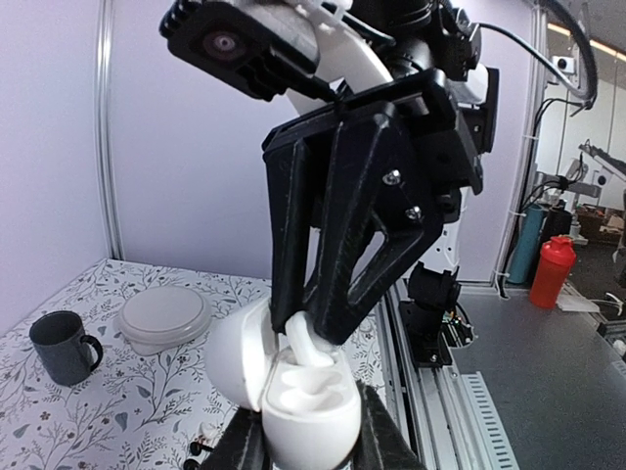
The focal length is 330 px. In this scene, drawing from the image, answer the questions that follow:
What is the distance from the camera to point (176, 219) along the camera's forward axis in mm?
789

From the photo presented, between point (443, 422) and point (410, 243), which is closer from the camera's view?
point (410, 243)

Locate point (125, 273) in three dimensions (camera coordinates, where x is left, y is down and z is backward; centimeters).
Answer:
(45.2, 10.5, -72.9)

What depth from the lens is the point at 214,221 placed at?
0.780m

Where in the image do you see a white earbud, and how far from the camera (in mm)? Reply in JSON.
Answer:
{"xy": [304, 345], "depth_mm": 98}

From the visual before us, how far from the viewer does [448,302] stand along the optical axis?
507mm

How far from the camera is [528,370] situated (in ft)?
1.532

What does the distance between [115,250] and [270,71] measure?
896 mm

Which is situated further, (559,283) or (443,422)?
(559,283)

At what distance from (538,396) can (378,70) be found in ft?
1.818

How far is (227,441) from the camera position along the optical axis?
0.213ft

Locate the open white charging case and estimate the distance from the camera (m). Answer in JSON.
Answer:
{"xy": [308, 416], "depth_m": 0.064}

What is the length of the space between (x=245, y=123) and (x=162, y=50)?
0.918 ft

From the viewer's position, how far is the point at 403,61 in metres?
0.168

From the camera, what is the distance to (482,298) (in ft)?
2.329

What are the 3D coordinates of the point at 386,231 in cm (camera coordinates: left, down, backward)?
(-3.4, 0.0, -14.4)

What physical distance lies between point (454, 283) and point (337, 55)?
0.472 m

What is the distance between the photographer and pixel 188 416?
381mm

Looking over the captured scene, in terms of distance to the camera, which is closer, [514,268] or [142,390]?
[142,390]
